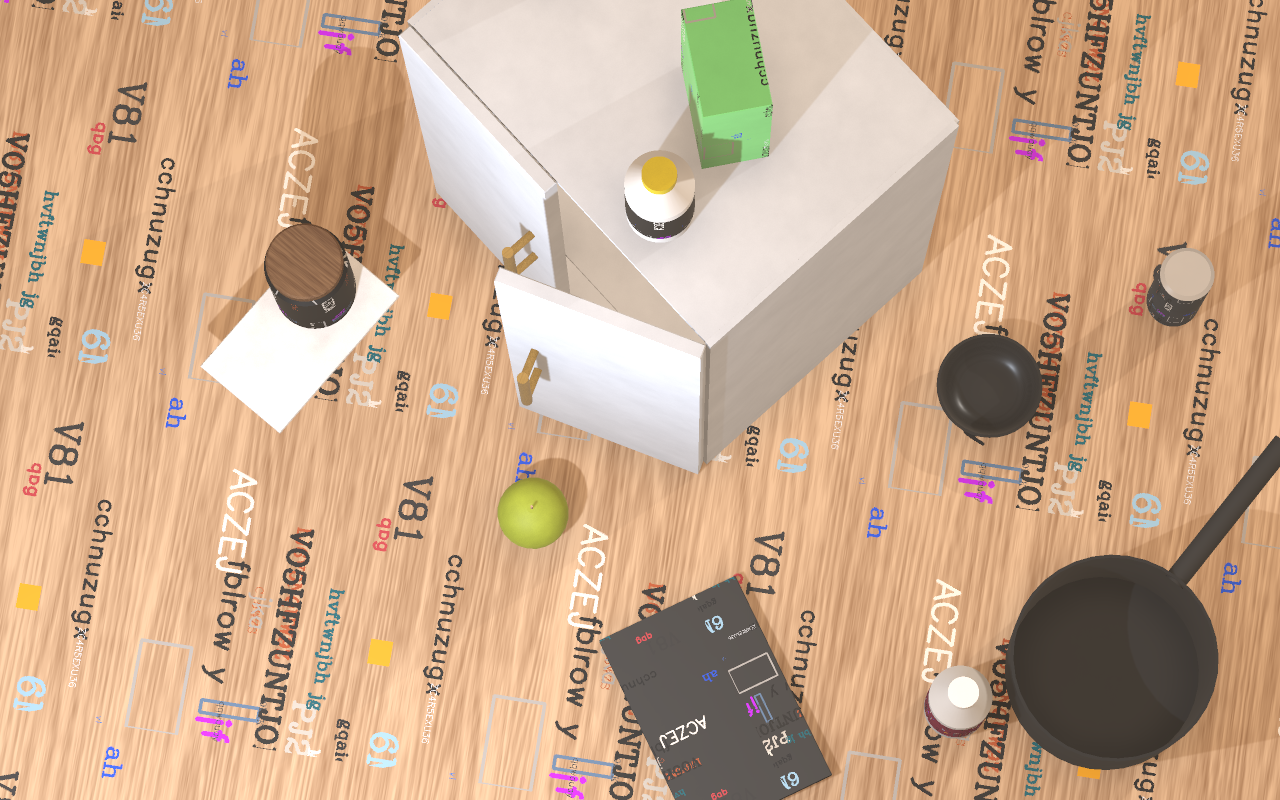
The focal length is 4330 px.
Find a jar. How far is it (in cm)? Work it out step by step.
Pixel: (310, 276)
Edge pixels: (272, 293), (347, 258)
Size in pixels = sqrt((347 - 272)^2 + (293 - 258)^2) = 83 px
True size ≈ 7.9 cm
Distance from the camera = focal length * true size / size in pixels = 4330 * 7.9 / 83 = 412.1 cm
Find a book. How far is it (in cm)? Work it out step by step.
Pixel: (715, 701)
Edge pixels: (646, 740), (783, 675)
Size in pixels = sqrt((783 - 646)^2 + (740 - 675)^2) = 152 px
True size ≈ 15.0 cm
Distance from the camera = focal length * true size / size in pixels = 4330 * 15.0 / 152 = 427.3 cm
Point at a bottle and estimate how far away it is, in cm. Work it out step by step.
Pixel: (659, 196)
Edge pixels: (625, 196), (694, 196)
Size in pixels = 694 - 625 = 69 px
True size ≈ 5.8 cm
Distance from the camera = focal length * true size / size in pixels = 4330 * 5.8 / 69 = 364.0 cm
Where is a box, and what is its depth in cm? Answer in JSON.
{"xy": [726, 82], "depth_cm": 358.5}
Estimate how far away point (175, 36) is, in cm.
440.4
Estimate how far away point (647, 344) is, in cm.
375.2
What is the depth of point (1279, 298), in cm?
434.4
